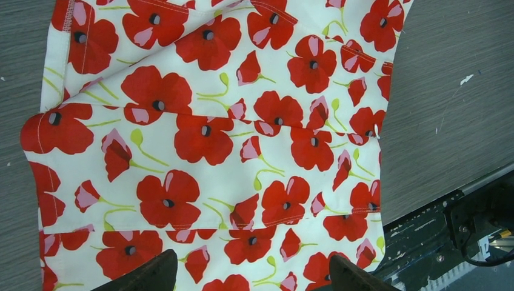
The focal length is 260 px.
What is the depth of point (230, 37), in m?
0.26
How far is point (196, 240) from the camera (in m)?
0.28
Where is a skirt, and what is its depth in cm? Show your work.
Location: (206, 139)
Edges: (21, 145), (379, 145)
Span in the image = 379 − 21 = 358 px
Real span ≈ 38.7 cm
Distance = focal length × real span ÷ span in the image = 260 × 38.7 ÷ 358 = 28.1 cm
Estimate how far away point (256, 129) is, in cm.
28.8
